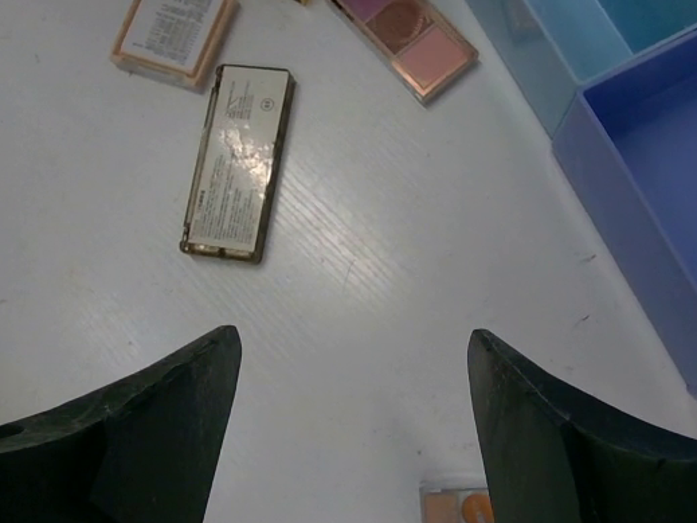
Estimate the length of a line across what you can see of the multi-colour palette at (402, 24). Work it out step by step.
Real size ≈ 4.6 cm
Endpoints: (376, 48), (428, 1)
Size in pixels = √((428 − 376)² + (48 − 1)²) = 70 px
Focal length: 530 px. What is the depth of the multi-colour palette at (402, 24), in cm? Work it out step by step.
Depth = focal length × real size / size in pixels = 530 × 4.6 / 70 = 34.8 cm
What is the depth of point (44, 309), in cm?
35.3
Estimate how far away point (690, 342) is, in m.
0.265
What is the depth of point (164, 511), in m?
0.098
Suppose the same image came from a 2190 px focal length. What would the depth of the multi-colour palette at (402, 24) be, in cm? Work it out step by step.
Depth = focal length × real size / size in pixels = 2190 × 4.6 / 70 = 143.9 cm
